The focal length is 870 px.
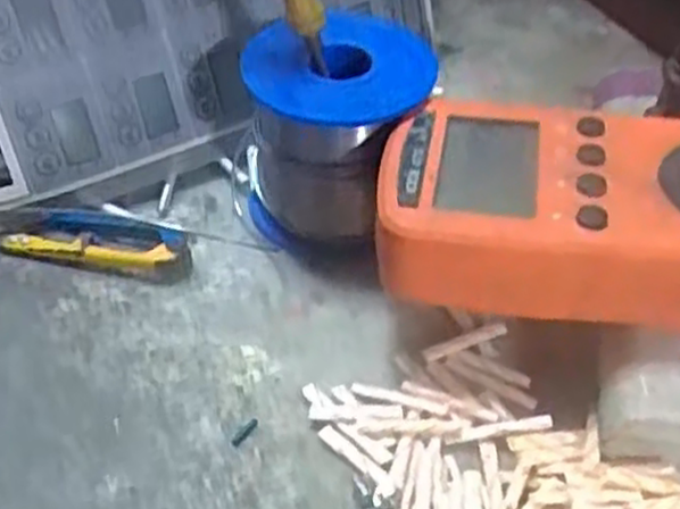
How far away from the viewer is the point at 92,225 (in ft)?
1.047

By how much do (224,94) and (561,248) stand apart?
0.158 meters

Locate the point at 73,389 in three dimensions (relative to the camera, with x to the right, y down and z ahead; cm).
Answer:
(-8.4, 4.3, 27.4)

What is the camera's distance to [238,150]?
34.2 centimetres

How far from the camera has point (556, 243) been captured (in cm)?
24.1

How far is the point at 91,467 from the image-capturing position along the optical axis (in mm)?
254

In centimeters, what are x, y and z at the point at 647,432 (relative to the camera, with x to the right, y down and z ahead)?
(8.5, 4.9, 24.7)

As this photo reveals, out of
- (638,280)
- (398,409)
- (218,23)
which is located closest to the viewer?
(638,280)

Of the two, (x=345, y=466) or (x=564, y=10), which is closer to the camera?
(x=345, y=466)

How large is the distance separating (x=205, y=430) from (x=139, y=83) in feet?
0.439

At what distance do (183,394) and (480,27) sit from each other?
9.99 inches

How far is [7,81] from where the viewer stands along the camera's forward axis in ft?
0.967

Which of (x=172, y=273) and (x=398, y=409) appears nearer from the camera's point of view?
(x=398, y=409)

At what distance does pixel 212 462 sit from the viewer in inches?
10.07

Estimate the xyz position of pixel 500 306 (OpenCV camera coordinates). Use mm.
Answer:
(47, 15, 256)

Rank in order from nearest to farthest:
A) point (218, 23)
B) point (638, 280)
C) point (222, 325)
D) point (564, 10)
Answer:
point (638, 280)
point (222, 325)
point (218, 23)
point (564, 10)

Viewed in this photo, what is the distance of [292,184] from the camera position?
0.988 ft

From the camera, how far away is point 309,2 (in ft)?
0.938

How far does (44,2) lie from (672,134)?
21.1 cm

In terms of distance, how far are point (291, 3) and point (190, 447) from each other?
0.475 ft

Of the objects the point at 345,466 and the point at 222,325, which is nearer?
the point at 345,466

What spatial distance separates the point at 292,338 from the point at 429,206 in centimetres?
7.0

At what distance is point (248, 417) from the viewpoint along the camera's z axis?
10.57 inches
